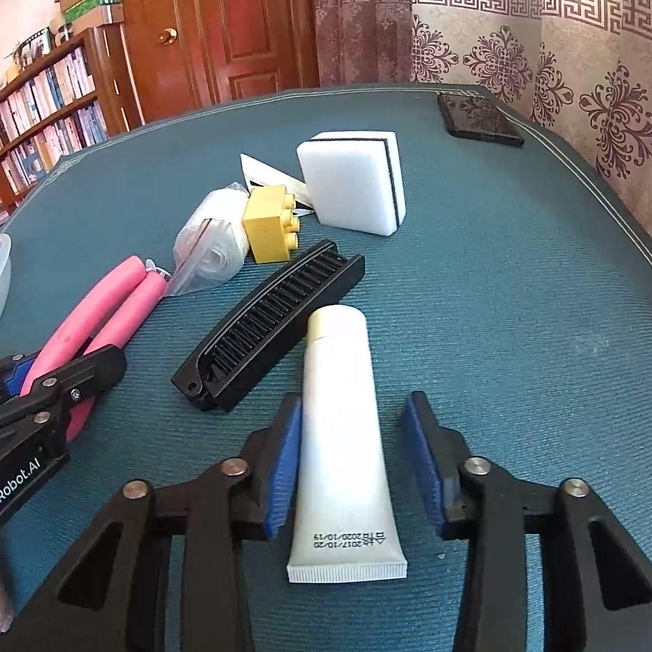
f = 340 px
If the image is rotated 180 degrees, which side of the foam tube seen at (98, 316) does the comb end up on: right or left?
=> left
Turn the photo upside down with a half-turn. Is the foam tube seen at (98, 316) then to the left or right of the comb?
=> right
Scanning the photo from top to bottom, do you reach the comb before the cream tube seen at (341, 438)?
=> yes
